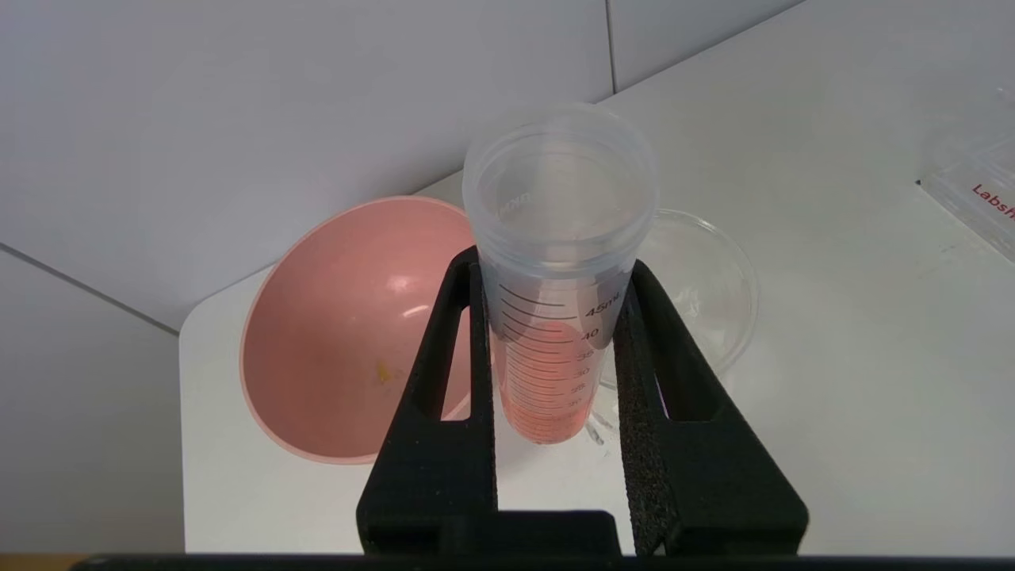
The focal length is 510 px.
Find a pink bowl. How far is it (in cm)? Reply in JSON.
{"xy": [339, 312], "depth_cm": 32.2}
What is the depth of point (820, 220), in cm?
30.6
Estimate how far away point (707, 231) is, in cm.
32.1
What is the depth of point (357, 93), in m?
0.32
